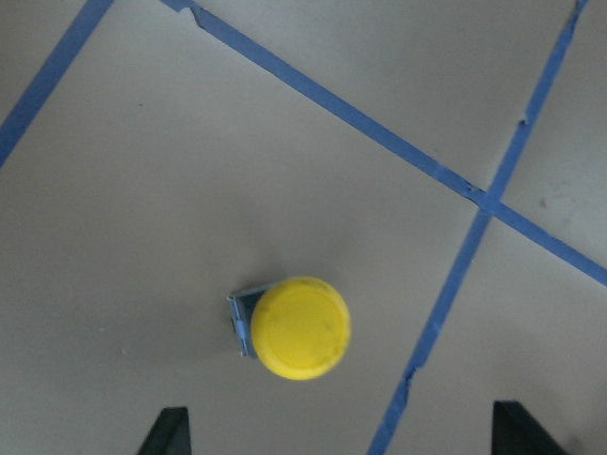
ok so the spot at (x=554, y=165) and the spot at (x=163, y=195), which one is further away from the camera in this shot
the spot at (x=554, y=165)
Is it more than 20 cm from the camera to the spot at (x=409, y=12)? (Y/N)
Y
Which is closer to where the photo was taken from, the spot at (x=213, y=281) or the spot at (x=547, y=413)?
the spot at (x=213, y=281)
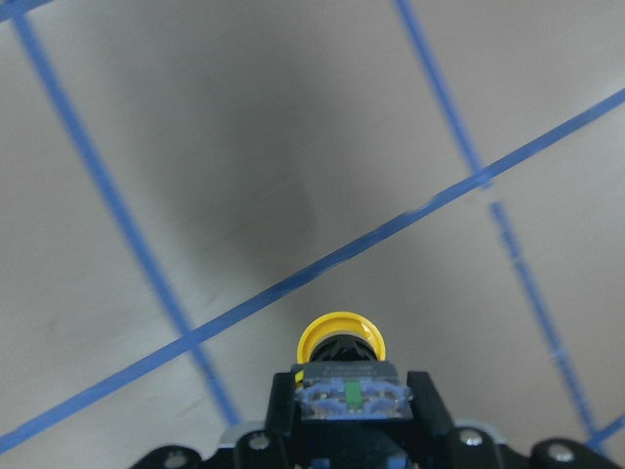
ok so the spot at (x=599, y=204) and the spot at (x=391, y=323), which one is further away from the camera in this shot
the spot at (x=599, y=204)
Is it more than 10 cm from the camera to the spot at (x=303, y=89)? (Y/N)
Y
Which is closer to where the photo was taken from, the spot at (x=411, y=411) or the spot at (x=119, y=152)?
the spot at (x=411, y=411)
